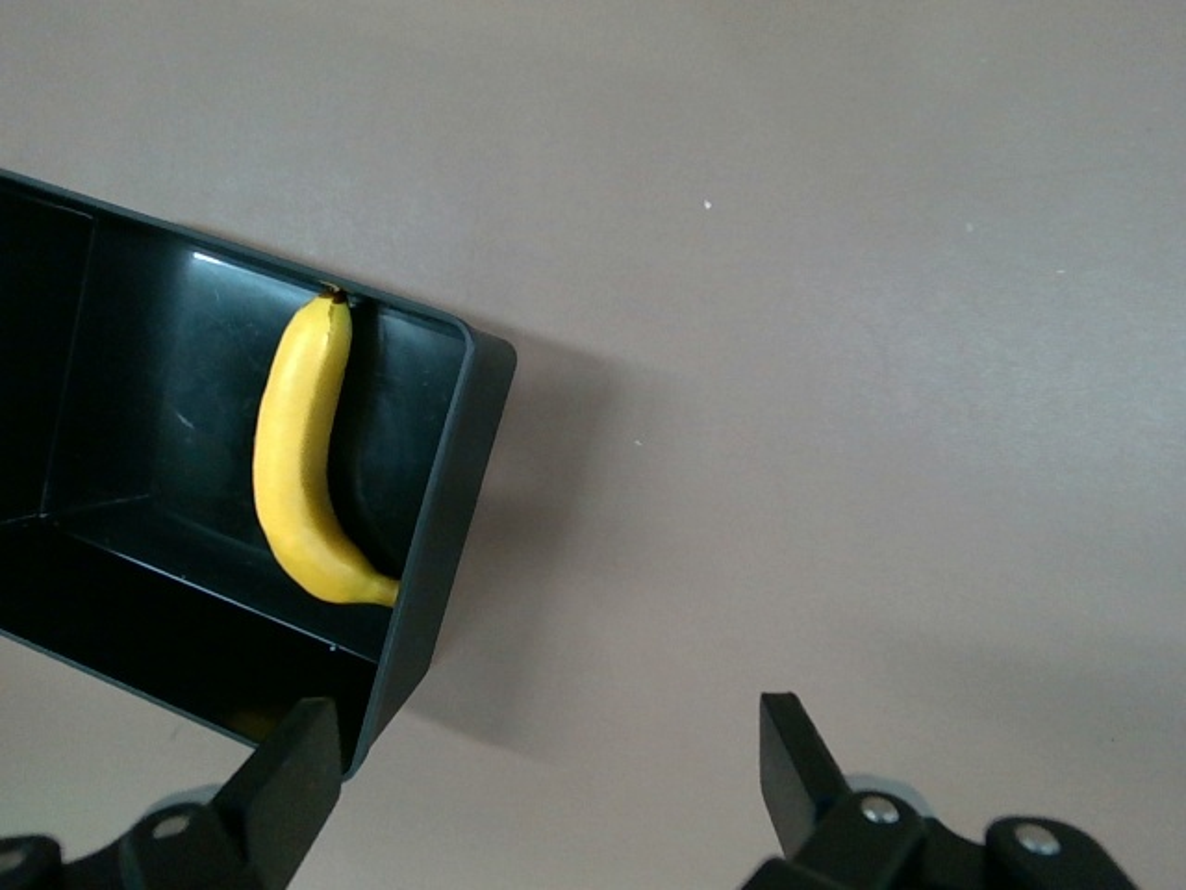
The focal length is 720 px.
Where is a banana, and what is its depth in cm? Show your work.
Position in the image: (306, 464)
Edges: (287, 323), (337, 604)
Span in the image = √((337 − 287)² + (604 − 323)²) = 285 px
Real span ≈ 16.5 cm
Depth = focal length × real span ÷ span in the image = 720 × 16.5 ÷ 285 = 41.7 cm
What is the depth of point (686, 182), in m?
0.391
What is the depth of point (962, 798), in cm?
39.5
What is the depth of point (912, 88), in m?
0.364
